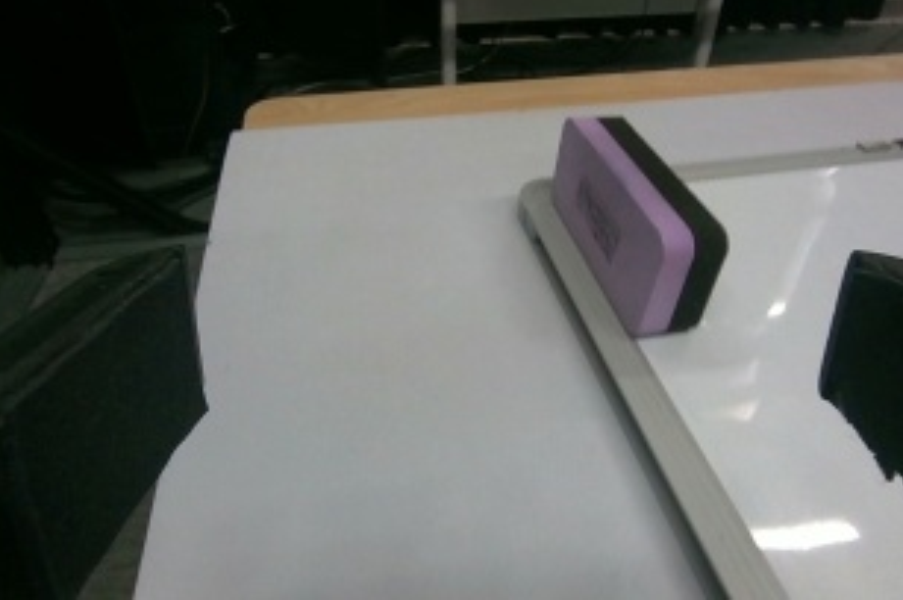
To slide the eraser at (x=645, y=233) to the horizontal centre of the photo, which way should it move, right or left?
left

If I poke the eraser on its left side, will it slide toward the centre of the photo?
no

